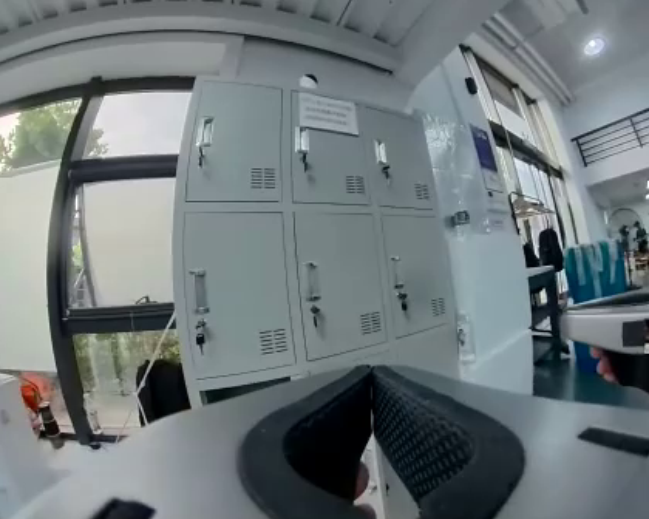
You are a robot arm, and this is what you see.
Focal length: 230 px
What's the distance to the lockers at (309, 246) from the camera position, in inches? Answer in JSON.

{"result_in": 25.9}

Give an estimate of the distance between the lockers at (309, 246) and point (405, 440). [inches] Answer in JSON.

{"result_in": 23.5}

Roughly how far is point (428, 444) from point (302, 343) in the actual scene, in inches? Answer in JSON.

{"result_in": 23.1}

